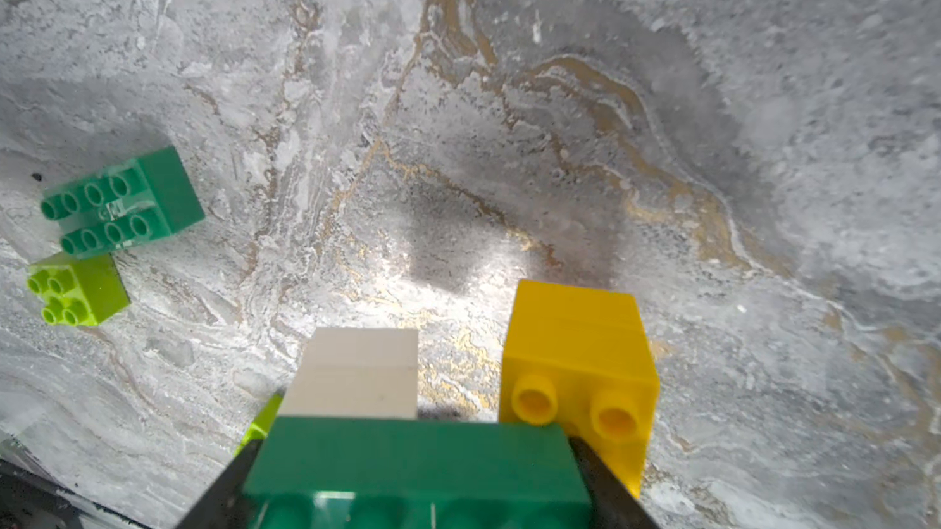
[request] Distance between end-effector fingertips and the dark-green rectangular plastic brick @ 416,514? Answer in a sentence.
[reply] From the end effector fingertips to the dark-green rectangular plastic brick @ 416,514 it is 2.3 cm.
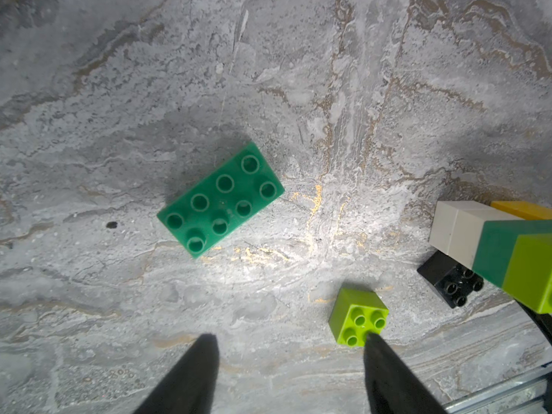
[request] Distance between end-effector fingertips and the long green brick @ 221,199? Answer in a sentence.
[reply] From the end effector fingertips to the long green brick @ 221,199 it is 7.8 cm.
